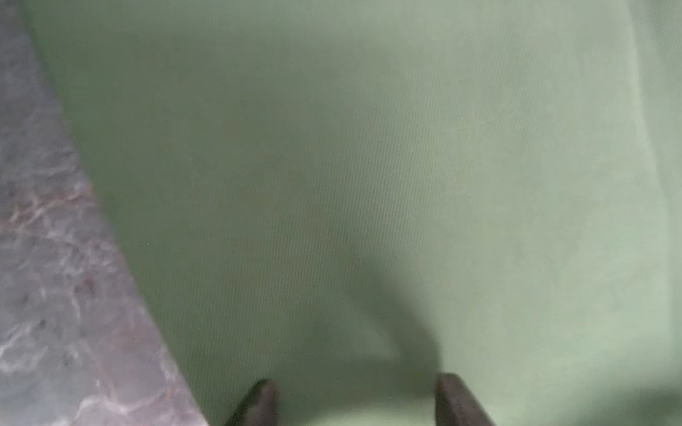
Question: Can you measure the point at (x=603, y=295) to the point at (x=647, y=103) in centimetres? Answer in a sentence.
Answer: A string stretched from the point at (x=603, y=295) to the point at (x=647, y=103) would measure 4.8cm.

Question: What depth does the camera see the point at (x=375, y=152) at in centimetres? Answer in a sentence.
Answer: From the viewpoint of this photo, the point at (x=375, y=152) is 8.9cm away.

Question: The point at (x=74, y=258): more than 20cm from the lens or not?
Answer: no

Question: Depth reading at the point at (x=603, y=295) in centimetres? Answer in a sentence.
Answer: The range from the camera to the point at (x=603, y=295) is 9.2cm.

